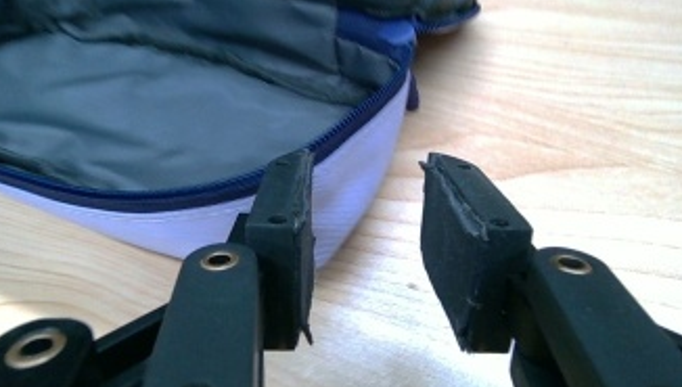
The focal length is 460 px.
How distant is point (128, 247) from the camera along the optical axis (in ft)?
0.52

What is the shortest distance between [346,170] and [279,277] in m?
0.06

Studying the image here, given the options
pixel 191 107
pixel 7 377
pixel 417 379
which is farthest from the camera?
pixel 191 107

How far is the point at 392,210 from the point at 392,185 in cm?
1.1

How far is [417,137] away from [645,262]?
8.7 centimetres

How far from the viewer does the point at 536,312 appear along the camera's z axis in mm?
68

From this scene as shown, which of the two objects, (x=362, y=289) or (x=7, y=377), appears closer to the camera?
(x=7, y=377)

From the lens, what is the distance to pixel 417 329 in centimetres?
13.5

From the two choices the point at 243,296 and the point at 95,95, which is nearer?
the point at 243,296

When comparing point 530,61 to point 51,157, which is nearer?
point 51,157

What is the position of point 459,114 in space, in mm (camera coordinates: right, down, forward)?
(49, -33, 189)

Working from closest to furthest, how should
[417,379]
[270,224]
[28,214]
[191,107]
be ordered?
[270,224], [417,379], [28,214], [191,107]

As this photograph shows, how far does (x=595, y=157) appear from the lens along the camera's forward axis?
0.17 meters

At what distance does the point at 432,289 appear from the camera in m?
0.14

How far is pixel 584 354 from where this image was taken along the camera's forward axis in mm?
55

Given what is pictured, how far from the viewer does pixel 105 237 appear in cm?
16.3

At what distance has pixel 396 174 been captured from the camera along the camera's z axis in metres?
0.17

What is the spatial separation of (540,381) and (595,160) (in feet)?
0.41

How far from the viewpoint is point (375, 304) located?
141 millimetres

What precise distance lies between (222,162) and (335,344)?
0.279ft

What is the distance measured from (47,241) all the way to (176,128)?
65 millimetres

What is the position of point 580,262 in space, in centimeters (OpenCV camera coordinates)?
(3.7, 1.1, 7.2)

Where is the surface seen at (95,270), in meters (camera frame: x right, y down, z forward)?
(-0.084, 0.027, 0.155)
